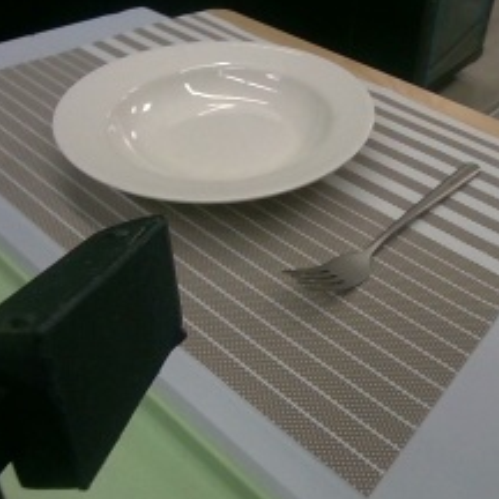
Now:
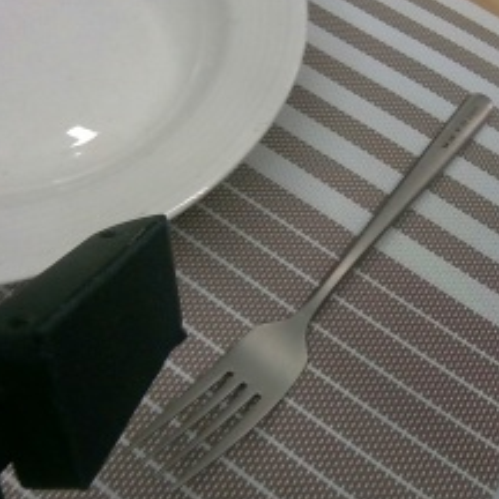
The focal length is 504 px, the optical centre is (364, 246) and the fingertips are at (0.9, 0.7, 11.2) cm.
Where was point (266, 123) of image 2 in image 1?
[343, 161]
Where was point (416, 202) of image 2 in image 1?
[433, 209]
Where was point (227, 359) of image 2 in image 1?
[323, 266]
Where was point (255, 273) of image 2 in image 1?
[338, 232]
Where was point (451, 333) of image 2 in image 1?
[455, 267]
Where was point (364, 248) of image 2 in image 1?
[400, 226]
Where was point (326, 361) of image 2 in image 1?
[381, 274]
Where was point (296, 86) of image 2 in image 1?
[363, 157]
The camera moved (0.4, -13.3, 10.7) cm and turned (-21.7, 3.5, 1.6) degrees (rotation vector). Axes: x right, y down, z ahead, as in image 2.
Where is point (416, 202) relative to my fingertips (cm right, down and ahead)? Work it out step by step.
Match in image 1: (433, 209)
Lens distortion: small
Without the rotation = (433, 209) rotated by (21.7, -3.5, -1.6) degrees = (403, 0)
Shift in y = 0 - 202 = -202 px
Pixels from centre = 0 - 246 = -246 px
Depth = (focal length · move down - pixels from centre · move ahead) / shift = (504 · (-13.3) - (-246) · 10.7) / (-202) = (-6703.2 - (-2632.2)) / (-202) = -4071 / (-202) = 20.2 cm
Right of the camera = (x - centre x) · depth / focal length = (416 - 364) · 20.2 / 504 = 2.1 cm
Down from the camera = (y - centre y) · depth / focal length = (202 - 246) · 20.2 / 504 = -1.8 cm
From the fingertips = (right, down, depth) - fingertips = (2.1, -1.8, 20.2) - (0.9, 0.7, 11.2) = (1.2, -2.5, 9.0) cm
Between the fingers? no
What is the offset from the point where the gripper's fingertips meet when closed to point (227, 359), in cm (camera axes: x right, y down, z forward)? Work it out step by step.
Match in image 1: (323, 266)
Lens distortion: small
Without the rotation = (323, 266) rotated by (21.7, -3.5, -1.6) degrees = (286, 69)
Shift in y = 69 - 359 = -290 px
Pixels from centre = 69 - 246 = -177 px
Depth = (focal length · move down - pixels from centre · move ahead) / shift = (504 · (-13.3) - (-177) · 10.7) / (-290) = (-6703.2 - (-1893.9)) / (-290) = -4809.3 / (-290) = 16.6 cm
Right of the camera = (x - centre x) · depth / focal length = (227 - 364) · 16.6 / 504 = -4.5 cm
Down from the camera = (y - centre y) · depth / focal length = (359 - 246) · 16.6 / 504 = 3.7 cm
From the fingertips = (right, down, depth) - fingertips = (-4.5, 3.7, 16.6) - (0.9, 0.7, 11.2) = (-5.4, 3.0, 5.4) cm
Between the fingers? no
